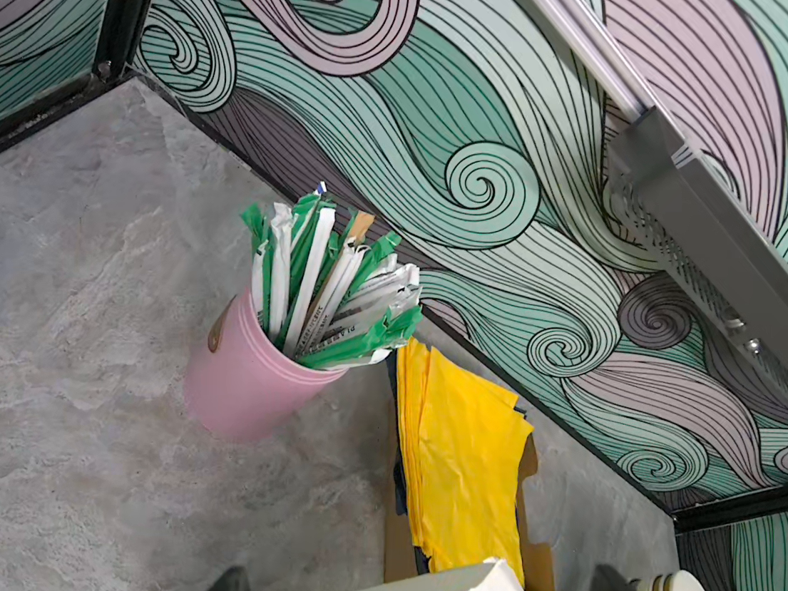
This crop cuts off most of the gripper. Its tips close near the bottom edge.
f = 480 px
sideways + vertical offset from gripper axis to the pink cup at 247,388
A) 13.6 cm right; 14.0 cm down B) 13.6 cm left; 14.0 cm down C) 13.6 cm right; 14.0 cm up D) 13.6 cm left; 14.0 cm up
B) 13.6 cm left; 14.0 cm down
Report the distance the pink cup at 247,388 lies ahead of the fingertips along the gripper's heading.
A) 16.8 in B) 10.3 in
B) 10.3 in
